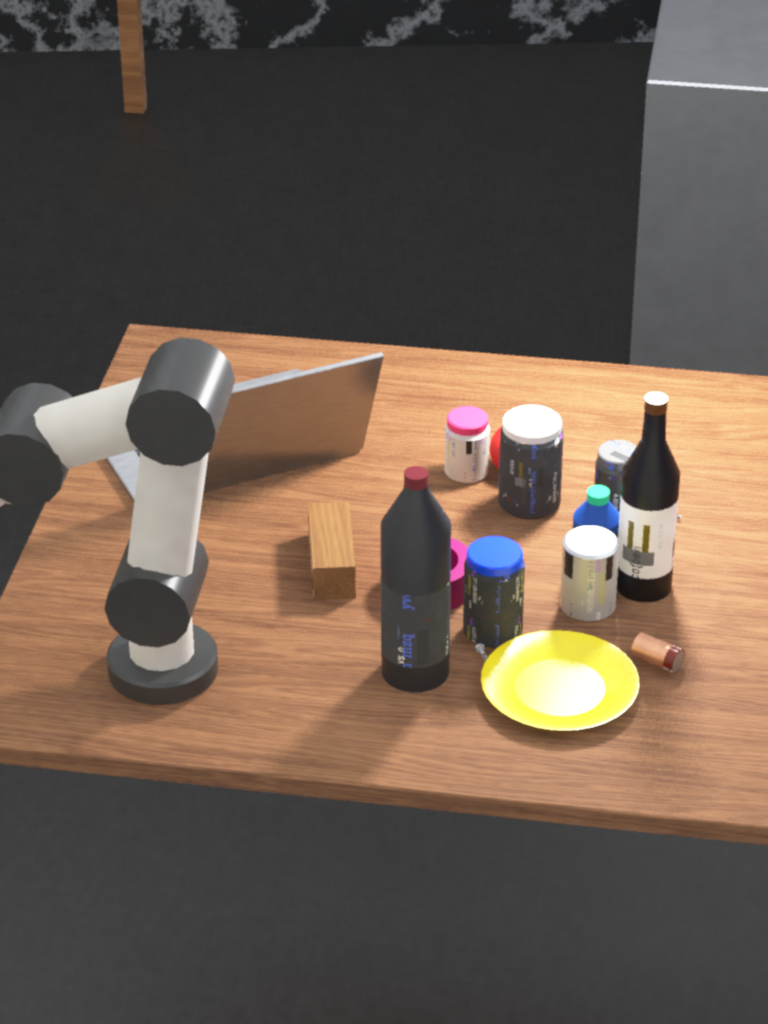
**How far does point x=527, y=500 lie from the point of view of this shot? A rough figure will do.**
The camera is 3.6 metres from point x=527, y=500.

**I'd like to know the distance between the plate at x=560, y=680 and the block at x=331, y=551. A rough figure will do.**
Around 0.4 metres.

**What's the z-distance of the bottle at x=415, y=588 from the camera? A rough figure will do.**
3.2 metres from the camera.

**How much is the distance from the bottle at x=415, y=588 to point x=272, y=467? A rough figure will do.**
Close to 0.5 metres.

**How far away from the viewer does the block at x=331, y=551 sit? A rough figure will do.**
About 3.4 metres from the camera.

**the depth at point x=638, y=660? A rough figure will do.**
Its depth is about 3.3 metres.

